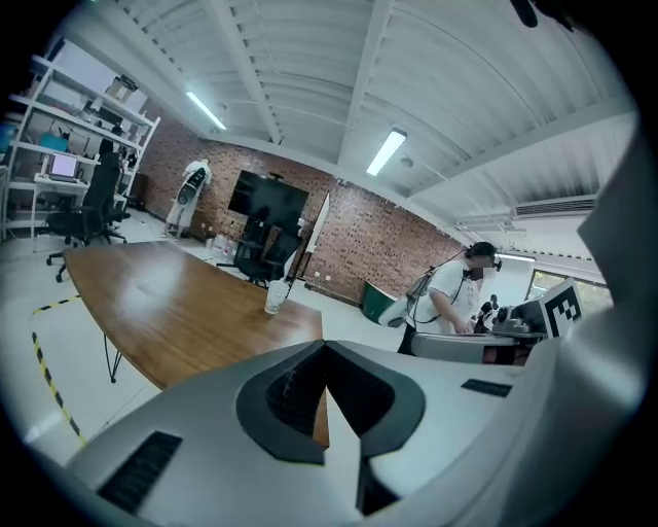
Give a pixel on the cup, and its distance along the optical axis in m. (277, 297), 0.55 m
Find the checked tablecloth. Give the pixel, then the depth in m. No checked tablecloth in view, so I can't say.
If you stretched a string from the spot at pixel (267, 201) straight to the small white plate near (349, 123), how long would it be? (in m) This photo doesn't show any small white plate.
